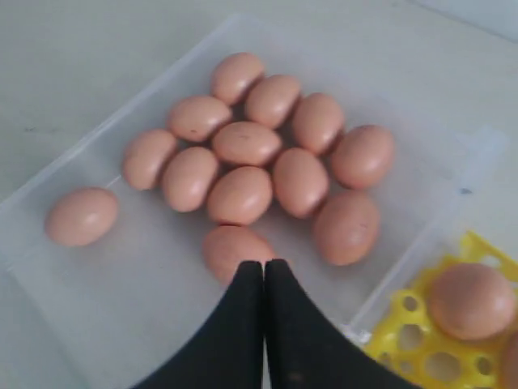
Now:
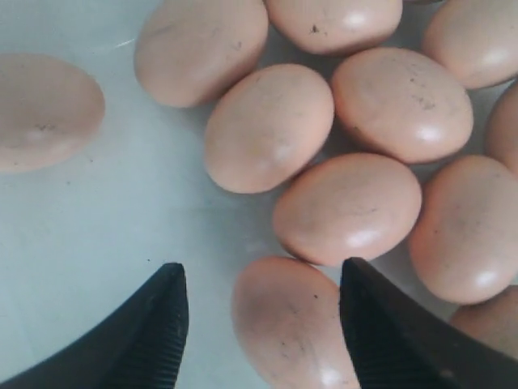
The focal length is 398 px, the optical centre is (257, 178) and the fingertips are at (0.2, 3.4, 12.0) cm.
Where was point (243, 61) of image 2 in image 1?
[167, 155]
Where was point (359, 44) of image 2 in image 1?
[215, 128]
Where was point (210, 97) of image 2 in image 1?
[159, 176]
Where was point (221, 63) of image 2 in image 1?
[159, 160]
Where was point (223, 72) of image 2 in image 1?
[161, 163]
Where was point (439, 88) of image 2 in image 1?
[253, 131]
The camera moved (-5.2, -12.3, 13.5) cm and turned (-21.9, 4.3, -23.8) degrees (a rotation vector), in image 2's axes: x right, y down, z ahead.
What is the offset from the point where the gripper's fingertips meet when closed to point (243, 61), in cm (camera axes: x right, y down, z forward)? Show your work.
Match in image 1: (167, 155)
Lens distortion: small
Without the rotation = (167, 155) rotated by (21.9, -4.3, 23.8) degrees = (176, -55)
Shift in y = -55 - 61 = -116 px
Pixels from centre = -55 - 178 = -233 px
Depth = (focal length · move down - pixels from centre · move ahead) / shift = (398 · (-12.3) - (-233) · 13.5) / (-116) = (-4895.4 - (-3145.5)) / (-116) = -1749.9 / (-116) = 15.1 cm
Right of the camera = (x - centre x) · depth / focal length = (243 - 257) · 15.1 / 398 = -0.5 cm
Down from the camera = (y - centre y) · depth / focal length = (61 - 178) · 15.1 / 398 = -4.4 cm
Offset = (right, down, depth) - fingertips = (-0.5, -4.4, 15.1) - (0.2, 3.4, 12.0) = (-0.7, -7.8, 3.1) cm
If I closed now, would that point be between the fingertips? no
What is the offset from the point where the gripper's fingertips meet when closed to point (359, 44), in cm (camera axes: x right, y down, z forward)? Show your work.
Match in image 1: (215, 128)
Lens distortion: small
Without the rotation = (215, 128) rotated by (21.9, -4.3, 23.8) degrees = (239, -62)
Shift in x = 239 - 359 = -120 px
Pixels from centre = 239 - 257 = -18 px
Depth = (focal length · move right - pixels from centre · move ahead) / shift = (398 · (-5.2) - (-18) · 13.5) / (-120) = (-2069.6 - (-243)) / (-120) = -1826.6 / (-120) = 15.2 cm
Right of the camera = (x - centre x) · depth / focal length = (359 - 257) · 15.2 / 398 = 3.9 cm
Down from the camera = (y - centre y) · depth / focal length = (44 - 178) · 15.2 / 398 = -5.1 cm
Offset = (right, down, depth) - fingertips = (3.9, -5.1, 15.2) - (0.2, 3.4, 12.0) = (3.7, -8.5, 3.2) cm
If I closed now, would that point be between the fingertips? no
